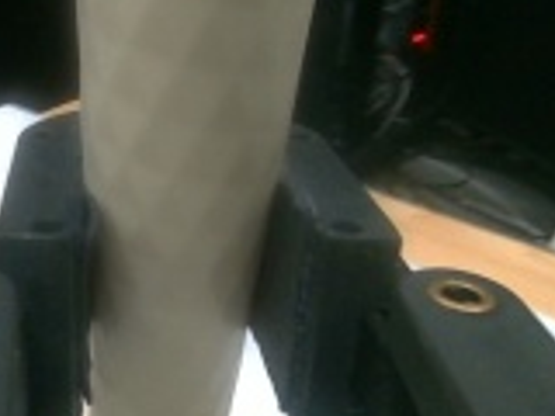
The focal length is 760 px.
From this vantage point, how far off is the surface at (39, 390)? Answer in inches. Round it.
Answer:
3 in
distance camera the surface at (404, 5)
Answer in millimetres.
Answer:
1968 mm
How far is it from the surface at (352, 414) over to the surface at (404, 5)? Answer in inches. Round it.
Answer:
78 in
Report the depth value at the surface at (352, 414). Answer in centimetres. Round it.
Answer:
9 cm
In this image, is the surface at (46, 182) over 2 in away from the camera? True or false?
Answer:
true
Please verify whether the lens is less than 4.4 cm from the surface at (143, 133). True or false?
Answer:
false
